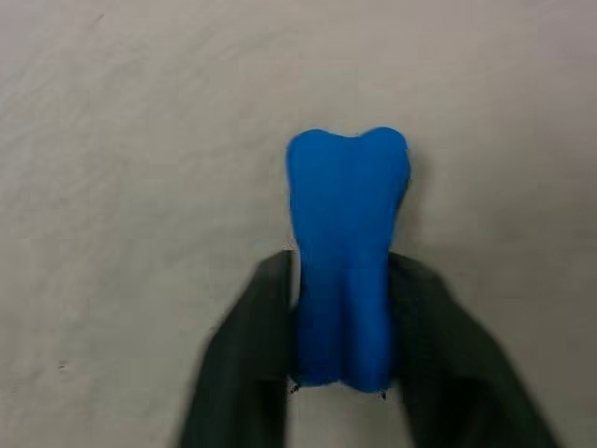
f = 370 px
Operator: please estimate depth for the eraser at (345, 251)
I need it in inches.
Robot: 3.6 inches.
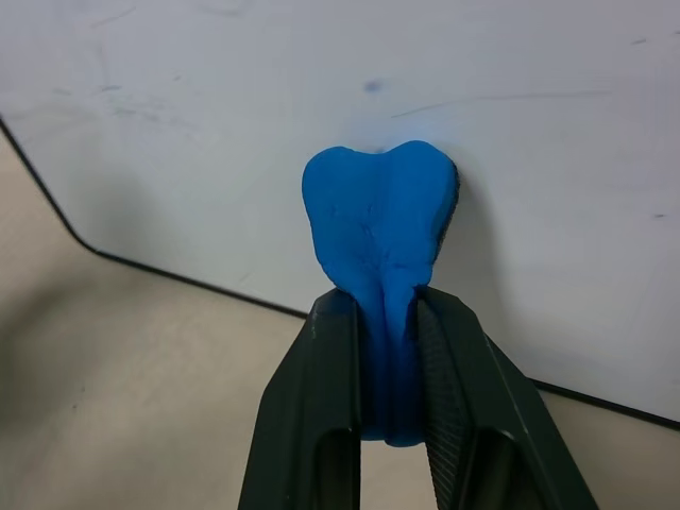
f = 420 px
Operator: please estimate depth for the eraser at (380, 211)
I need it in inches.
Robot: 3.8 inches.
